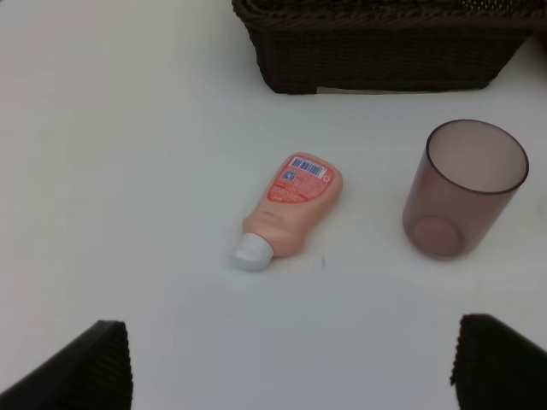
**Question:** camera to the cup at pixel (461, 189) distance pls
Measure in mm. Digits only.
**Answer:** 346

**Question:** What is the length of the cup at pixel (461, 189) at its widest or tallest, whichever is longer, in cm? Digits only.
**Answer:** 11.1

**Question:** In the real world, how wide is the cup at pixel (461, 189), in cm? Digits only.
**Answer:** 6.8

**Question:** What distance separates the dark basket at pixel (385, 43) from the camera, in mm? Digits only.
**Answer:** 472

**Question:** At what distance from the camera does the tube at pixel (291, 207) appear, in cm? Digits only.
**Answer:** 41.4

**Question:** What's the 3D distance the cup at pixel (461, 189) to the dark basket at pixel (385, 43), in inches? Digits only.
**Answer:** 7.4

